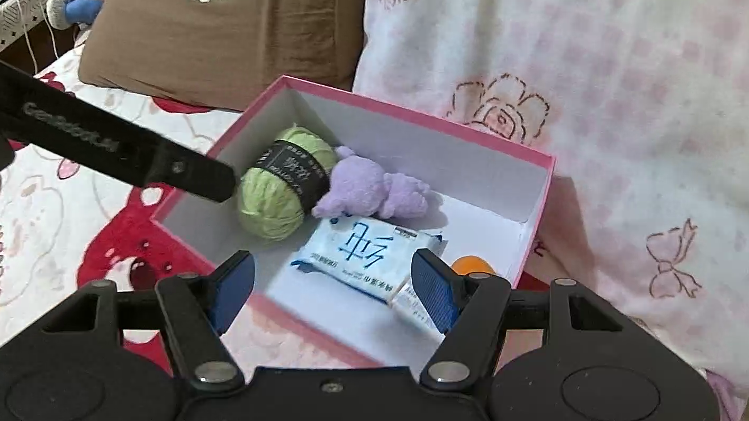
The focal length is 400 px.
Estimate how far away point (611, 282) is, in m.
0.28
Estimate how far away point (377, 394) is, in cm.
5.4
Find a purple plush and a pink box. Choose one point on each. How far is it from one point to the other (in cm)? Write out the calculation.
Purple plush: at (361, 188), depth: about 36.4 cm
Pink box: at (488, 183), depth: about 34.5 cm
Offset across the image: about 11.7 cm
Depth offset = 36.4 - 34.5 = 1.9 cm
Straight-line distance = sqrt(offset across the image^2 + depth offset^2) = sqrt(11.7^2 + 1.9^2) = 11.9 cm
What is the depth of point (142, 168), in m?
0.14
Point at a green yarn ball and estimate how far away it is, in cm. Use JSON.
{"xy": [270, 208], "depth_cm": 35.7}
